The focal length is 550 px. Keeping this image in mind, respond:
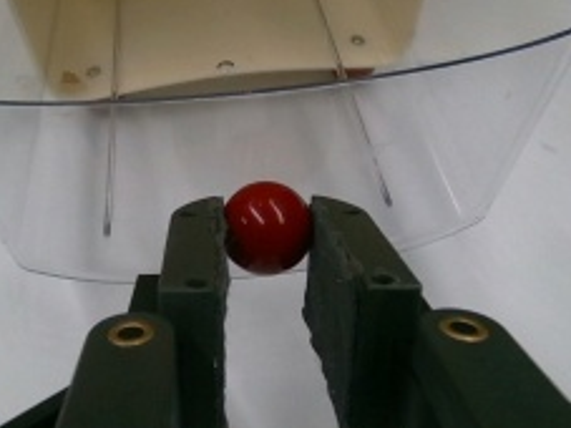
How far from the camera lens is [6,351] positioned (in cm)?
14.3

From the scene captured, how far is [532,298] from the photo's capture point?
163 millimetres

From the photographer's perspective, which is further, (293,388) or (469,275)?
(469,275)

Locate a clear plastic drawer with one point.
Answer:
[3, 190]

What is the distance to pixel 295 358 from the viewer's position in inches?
5.83

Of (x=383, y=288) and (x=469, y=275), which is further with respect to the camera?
(x=469, y=275)

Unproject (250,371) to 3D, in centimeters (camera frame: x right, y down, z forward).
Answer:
(-1.0, 4.2, 14.5)

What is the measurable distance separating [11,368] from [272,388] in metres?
0.07

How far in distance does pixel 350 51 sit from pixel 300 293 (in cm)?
10.5

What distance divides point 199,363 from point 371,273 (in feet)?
0.09

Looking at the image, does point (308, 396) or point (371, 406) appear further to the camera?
point (308, 396)

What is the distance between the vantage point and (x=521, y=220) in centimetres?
17.9

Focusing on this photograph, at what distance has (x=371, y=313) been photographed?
0.07 meters

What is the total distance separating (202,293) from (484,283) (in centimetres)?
11.6

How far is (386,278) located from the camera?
7.7 cm

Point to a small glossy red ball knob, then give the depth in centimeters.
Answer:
[267,230], 9.8 centimeters

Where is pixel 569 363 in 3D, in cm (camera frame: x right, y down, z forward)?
(7.3, 3.9, 15.2)

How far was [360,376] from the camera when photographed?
3.07 inches

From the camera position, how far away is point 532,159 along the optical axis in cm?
19.4
